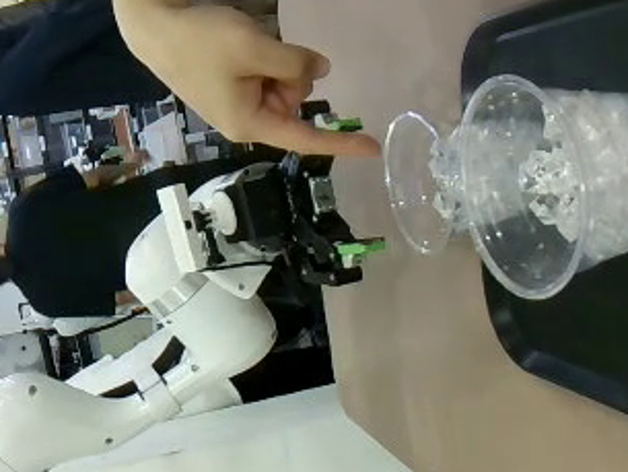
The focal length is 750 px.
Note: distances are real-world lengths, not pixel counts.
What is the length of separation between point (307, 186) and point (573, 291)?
24.2cm

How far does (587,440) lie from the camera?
1.895 feet

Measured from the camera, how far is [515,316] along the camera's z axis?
67.3 cm

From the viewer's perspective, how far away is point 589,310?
552 millimetres

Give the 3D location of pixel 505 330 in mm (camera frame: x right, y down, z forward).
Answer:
(178, 83, 675)

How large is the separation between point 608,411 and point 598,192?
0.315 meters

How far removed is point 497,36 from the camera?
58.6 centimetres

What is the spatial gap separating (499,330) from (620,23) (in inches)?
12.77

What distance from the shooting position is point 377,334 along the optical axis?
1086 mm

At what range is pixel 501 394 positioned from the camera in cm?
73.0

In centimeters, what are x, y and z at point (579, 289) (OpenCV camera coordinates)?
(20.7, 3.7, 56.0)

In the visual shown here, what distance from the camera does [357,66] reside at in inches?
37.11

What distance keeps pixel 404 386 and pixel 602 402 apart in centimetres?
49.9

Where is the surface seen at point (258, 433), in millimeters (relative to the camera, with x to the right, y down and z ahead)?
(-107, 395, 1467)

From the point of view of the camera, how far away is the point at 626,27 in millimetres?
440

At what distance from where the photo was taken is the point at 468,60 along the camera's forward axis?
0.633 meters

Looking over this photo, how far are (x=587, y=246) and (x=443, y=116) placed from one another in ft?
1.504
